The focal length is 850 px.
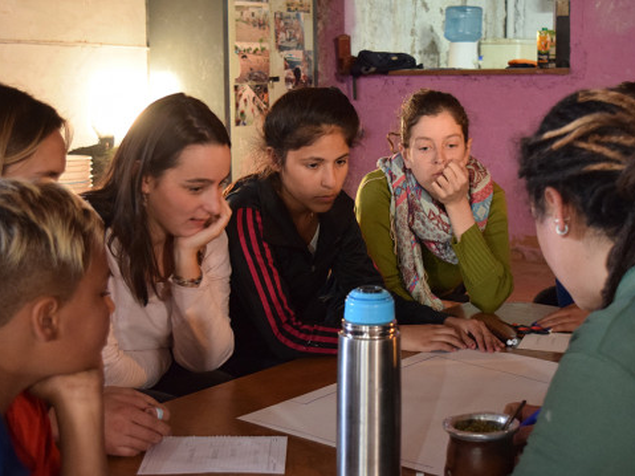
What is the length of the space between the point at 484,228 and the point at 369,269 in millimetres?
473

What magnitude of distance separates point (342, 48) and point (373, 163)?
0.79 meters

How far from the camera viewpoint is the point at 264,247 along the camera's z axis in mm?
1980

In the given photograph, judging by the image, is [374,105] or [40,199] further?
[374,105]

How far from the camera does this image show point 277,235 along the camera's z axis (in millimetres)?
2035

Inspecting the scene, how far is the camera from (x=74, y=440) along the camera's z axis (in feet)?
3.89

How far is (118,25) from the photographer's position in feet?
13.8

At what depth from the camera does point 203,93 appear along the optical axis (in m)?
4.61

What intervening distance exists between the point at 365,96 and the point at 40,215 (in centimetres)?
473

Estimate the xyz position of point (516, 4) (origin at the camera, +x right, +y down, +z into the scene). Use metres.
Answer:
(1.52, -1.79, 6.49)

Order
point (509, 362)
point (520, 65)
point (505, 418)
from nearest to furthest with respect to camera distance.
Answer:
point (505, 418)
point (509, 362)
point (520, 65)

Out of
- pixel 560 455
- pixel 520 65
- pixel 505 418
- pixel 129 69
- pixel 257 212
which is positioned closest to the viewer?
pixel 560 455

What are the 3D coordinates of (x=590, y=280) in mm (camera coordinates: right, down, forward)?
(342, 53, 1058)

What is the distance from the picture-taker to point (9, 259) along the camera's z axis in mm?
1074

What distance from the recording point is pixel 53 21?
3883 mm

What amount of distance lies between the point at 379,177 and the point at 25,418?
1.65m

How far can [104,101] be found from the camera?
13.5ft

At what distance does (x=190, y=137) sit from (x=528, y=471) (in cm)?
117

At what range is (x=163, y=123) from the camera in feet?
6.08

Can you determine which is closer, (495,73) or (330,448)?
(330,448)

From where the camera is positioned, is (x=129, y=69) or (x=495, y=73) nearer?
(x=129, y=69)

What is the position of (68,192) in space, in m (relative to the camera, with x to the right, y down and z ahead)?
(-0.34, -0.06, 1.18)

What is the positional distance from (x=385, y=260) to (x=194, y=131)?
2.77ft
